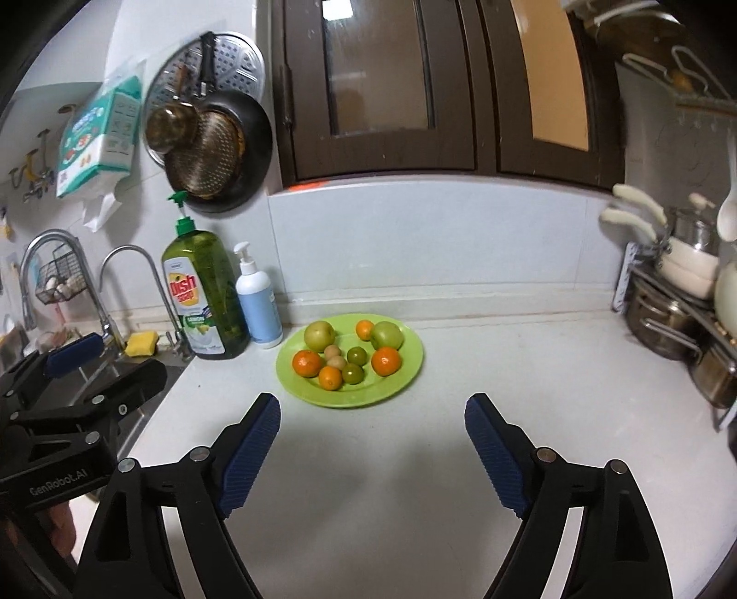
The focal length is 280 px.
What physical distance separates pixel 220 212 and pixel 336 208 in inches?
8.51

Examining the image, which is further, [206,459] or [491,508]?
[491,508]

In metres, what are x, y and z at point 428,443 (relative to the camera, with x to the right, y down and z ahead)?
(0.064, 0.143, 0.295)

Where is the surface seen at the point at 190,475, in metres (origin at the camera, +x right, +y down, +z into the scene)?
(-0.053, 0.046, 0.060)

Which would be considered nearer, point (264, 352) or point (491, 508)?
point (491, 508)

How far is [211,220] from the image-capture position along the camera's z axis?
1.478ft

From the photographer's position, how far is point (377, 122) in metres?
0.436

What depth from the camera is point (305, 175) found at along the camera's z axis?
47.5 cm

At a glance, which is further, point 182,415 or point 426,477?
point 182,415

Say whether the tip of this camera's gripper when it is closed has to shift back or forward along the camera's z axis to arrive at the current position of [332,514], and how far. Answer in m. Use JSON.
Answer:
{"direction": "forward", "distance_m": 0.096}

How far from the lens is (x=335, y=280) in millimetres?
511

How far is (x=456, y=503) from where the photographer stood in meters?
0.224

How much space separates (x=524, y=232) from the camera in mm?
442

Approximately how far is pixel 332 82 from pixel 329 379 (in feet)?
1.713

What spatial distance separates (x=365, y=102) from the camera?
417 millimetres

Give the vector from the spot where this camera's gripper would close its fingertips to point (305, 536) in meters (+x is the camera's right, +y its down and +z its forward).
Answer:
(-0.064, 0.170, 0.074)

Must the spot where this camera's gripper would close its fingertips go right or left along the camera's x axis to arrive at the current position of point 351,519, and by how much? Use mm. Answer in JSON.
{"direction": "left", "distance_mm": 20}

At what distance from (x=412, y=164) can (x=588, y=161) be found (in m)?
0.399

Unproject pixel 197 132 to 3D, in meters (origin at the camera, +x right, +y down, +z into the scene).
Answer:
(-0.285, -0.301, 0.324)

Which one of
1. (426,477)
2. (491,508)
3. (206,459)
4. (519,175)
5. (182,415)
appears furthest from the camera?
(519,175)

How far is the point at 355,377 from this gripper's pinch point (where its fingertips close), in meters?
0.251

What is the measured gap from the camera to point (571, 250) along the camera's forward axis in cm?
45.0

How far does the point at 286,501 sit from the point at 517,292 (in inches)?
19.79

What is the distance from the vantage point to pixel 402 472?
0.266 m

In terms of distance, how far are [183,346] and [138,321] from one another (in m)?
0.263

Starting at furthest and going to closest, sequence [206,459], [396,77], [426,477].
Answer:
[396,77], [426,477], [206,459]

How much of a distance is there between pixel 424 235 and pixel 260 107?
1.161ft
